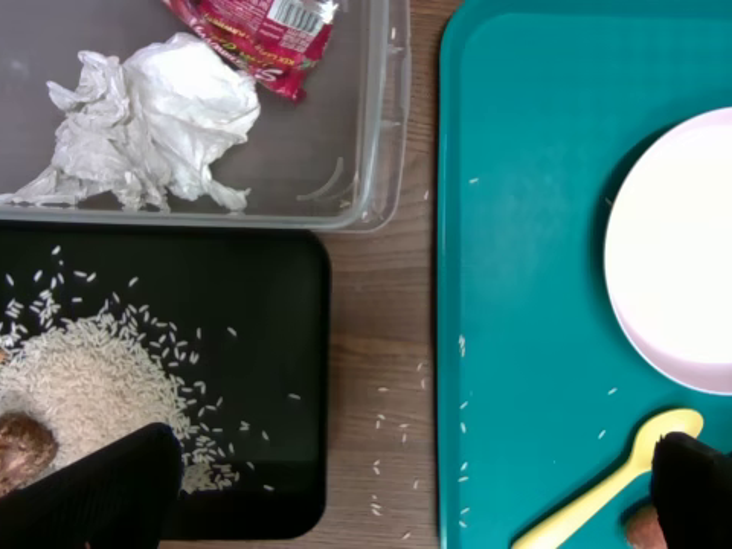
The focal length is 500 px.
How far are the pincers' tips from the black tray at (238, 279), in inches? around 10 in
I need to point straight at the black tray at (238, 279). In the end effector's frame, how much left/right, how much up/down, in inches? 5 in left and 3 in down
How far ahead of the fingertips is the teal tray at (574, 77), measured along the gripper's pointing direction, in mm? around 276 mm
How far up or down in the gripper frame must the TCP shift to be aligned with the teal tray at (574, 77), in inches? 2 in up
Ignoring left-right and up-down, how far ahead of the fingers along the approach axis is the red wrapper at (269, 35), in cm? around 25 cm
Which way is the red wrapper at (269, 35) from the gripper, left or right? left
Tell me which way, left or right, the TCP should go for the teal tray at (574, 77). right
